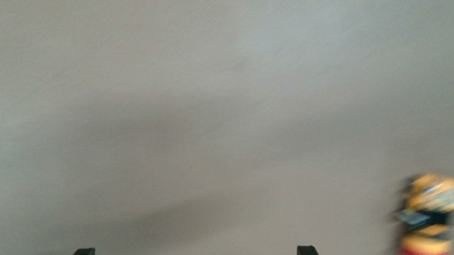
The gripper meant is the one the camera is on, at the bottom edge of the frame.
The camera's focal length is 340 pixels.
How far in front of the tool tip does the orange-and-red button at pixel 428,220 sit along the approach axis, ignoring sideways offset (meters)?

0.114 m forward.

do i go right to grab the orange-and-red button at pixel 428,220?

yes

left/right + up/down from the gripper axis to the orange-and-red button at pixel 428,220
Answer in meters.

0.187 m right / 0.030 m down.

